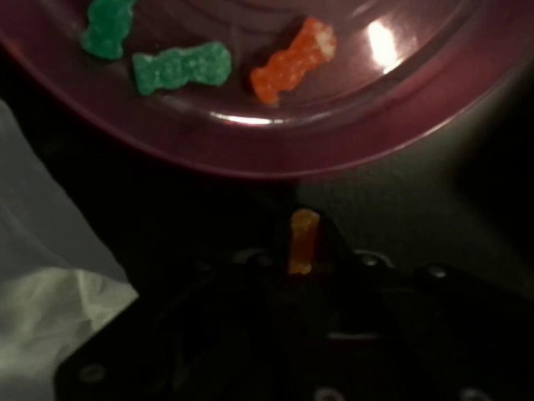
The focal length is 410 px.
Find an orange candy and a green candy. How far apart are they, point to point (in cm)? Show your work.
Orange candy: at (277, 77), depth ≈ 13.0 cm
Green candy: at (197, 64), depth ≈ 12.4 cm
Gap across the image ≈ 2.5 cm
Depth gap = 13.0 − 12.4 = 0.6 cm
Total distance = √(gap across the image² + depth gap²) = √(2.5² + 0.6²) = 2.6 cm
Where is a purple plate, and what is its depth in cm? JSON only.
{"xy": [428, 50], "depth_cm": 13.9}
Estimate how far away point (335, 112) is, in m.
0.142
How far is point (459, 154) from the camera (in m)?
0.166
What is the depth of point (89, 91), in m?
0.117
